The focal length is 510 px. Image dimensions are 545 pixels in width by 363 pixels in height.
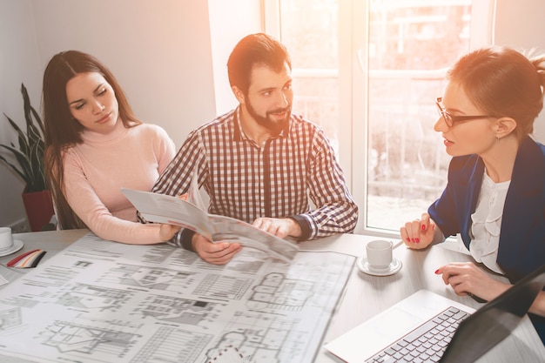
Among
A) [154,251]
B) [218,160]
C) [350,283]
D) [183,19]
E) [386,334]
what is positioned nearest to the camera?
[386,334]

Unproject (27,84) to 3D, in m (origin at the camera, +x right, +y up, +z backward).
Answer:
(-1.41, 0.56, -2.95)

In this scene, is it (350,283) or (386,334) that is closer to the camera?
(386,334)

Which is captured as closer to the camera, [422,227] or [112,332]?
[112,332]

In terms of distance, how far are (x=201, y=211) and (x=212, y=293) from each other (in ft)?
0.65

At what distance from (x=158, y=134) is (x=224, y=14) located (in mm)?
907

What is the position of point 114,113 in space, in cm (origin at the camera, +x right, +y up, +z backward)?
(-58, 25, -189)

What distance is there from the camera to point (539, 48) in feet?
6.72

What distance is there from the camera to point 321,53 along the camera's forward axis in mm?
2873

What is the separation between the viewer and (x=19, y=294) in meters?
1.26

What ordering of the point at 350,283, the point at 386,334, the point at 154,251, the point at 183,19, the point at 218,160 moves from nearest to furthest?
the point at 386,334 < the point at 350,283 < the point at 154,251 < the point at 218,160 < the point at 183,19

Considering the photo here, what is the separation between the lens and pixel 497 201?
132 cm

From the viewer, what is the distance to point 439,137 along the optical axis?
3.15 m

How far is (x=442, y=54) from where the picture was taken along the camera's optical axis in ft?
9.05

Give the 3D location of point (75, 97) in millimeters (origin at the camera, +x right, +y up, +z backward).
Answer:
(-699, 296, -1819)

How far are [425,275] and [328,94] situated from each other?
193cm

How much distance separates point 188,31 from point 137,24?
11.7 inches

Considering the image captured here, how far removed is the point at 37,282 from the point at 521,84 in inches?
51.3

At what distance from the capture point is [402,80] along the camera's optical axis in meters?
3.00

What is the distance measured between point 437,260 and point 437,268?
0.15ft

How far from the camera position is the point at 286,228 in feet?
4.79

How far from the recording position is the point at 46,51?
2.91 m
